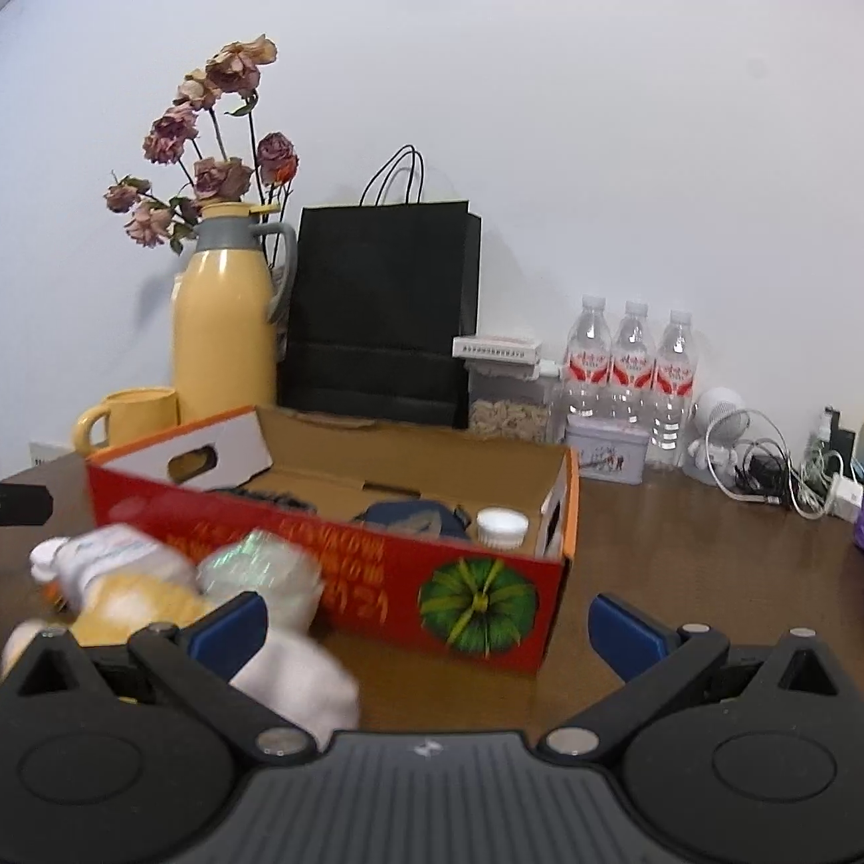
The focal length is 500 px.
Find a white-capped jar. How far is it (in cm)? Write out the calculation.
Pixel: (500, 527)
Edge pixels: (475, 523), (527, 533)
Apparent span = √((527 - 475)² + (533 - 523)²) = 53 px
Actual span ≈ 4.1 cm
Depth = focal length × actual span / apparent span = 500 × 4.1 / 53 = 38.7 cm
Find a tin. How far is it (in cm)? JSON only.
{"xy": [605, 449], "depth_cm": 57.0}
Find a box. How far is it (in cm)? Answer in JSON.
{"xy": [362, 565], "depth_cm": 24.4}
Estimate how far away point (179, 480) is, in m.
0.385
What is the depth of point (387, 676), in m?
0.234
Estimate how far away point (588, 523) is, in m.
0.446
